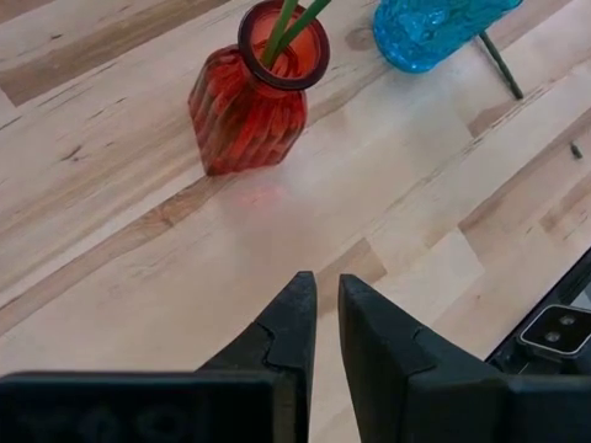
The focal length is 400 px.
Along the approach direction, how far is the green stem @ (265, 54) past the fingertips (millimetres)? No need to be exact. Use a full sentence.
Depth-wise, along the approach, the green stem @ (265, 54) lies in front of the fingers by 79mm.
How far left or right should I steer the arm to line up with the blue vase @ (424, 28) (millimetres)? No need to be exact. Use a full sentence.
In the left-right direction, the blue vase @ (424, 28) is displaced from the claw by 73mm to the right.
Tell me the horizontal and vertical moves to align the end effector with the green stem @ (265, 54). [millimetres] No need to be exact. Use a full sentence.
To point right at the green stem @ (265, 54), I need to shift 22mm to the left and 65mm up.
